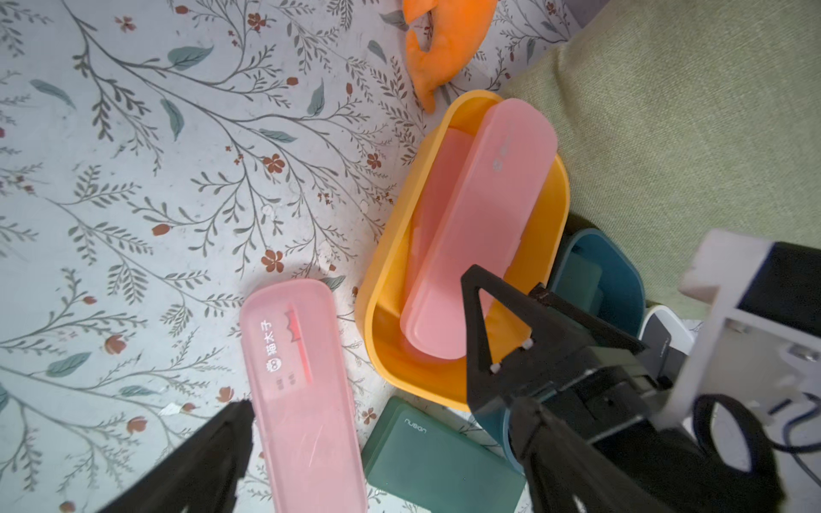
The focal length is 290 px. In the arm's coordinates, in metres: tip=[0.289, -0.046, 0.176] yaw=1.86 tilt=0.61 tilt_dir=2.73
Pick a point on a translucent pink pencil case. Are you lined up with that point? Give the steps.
Translucent pink pencil case: at (506, 168)
Where the gripper would land, going straight down: (314, 318)
Error right in the image ≈ 0.148 m
Error up in the image ≈ 0.115 m
Image right, in the arm's axes = (cos(yaw), sin(yaw)) = (cos(1.86), sin(1.86)) = (-0.285, 0.958)
Image up, in the arm's axes = (-sin(yaw), cos(yaw)) = (-0.958, -0.285)
Move = error right × image right + error up × image up = 0.148 × (-0.285, 0.958) + 0.115 × (-0.958, -0.285) = (-0.152, 0.109) m
Goal = tip + move = (0.289, -0.046) + (-0.152, 0.109) = (0.137, 0.063) m
Length of the move = √((-0.152)² + 0.109²) = 0.187 m
Lined up (within 0.02 m)? 0.187 ≥ 0.02, so no
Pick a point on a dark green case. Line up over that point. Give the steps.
Dark green case: at (423, 462)
Where the gripper would land, going straight down: (314, 318)
Error right in the image ≈ 0.098 m
Error up in the image ≈ -0.134 m
Image right, in the arm's axes = (cos(yaw), sin(yaw)) = (cos(1.86), sin(1.86)) = (-0.285, 0.958)
Image up, in the arm's axes = (-sin(yaw), cos(yaw)) = (-0.958, -0.285)
Move = error right × image right + error up × image up = 0.098 × (-0.285, 0.958) + (-0.134) × (-0.958, -0.285) = (0.100, 0.132) m
Goal = tip + move = (0.289, -0.046) + (0.100, 0.132) = (0.389, 0.086) m
Length of the move = √(0.100² + 0.132²) = 0.166 m
Already lined up (within 0.02 m)? 0.166 ≥ 0.02, so no
